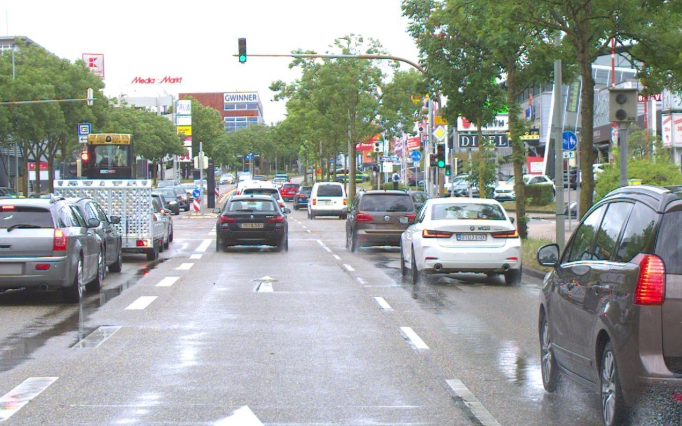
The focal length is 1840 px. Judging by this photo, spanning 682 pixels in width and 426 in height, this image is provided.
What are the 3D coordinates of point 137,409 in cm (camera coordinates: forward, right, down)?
(1307, -145, 139)

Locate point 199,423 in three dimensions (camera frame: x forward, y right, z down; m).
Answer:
(12.37, -0.96, 1.41)

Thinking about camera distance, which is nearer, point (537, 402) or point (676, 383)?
point (676, 383)

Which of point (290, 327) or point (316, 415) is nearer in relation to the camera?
point (316, 415)

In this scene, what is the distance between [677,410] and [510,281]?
20261mm

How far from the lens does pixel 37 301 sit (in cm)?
2576

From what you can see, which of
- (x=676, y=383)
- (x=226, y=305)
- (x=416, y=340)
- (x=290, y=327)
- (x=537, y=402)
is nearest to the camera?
(x=676, y=383)

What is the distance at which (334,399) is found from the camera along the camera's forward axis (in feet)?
45.4

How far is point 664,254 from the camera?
11395 mm

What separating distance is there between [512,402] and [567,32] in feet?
74.2

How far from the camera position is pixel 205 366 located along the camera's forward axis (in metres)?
16.2

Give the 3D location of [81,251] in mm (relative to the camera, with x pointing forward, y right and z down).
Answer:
(25035, -3539, 524)

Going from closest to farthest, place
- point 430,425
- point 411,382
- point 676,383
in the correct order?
point 676,383, point 430,425, point 411,382

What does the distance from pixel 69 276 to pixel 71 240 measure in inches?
19.8

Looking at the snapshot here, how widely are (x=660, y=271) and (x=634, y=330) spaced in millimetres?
391

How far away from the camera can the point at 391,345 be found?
60.9ft

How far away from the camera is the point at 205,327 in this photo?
67.8 ft

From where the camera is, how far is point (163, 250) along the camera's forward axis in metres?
41.0

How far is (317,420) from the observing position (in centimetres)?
1248

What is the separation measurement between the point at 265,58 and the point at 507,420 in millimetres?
49207

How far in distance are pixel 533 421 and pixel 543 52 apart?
96.6 ft

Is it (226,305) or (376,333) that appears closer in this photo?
(376,333)

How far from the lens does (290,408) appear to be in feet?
43.5
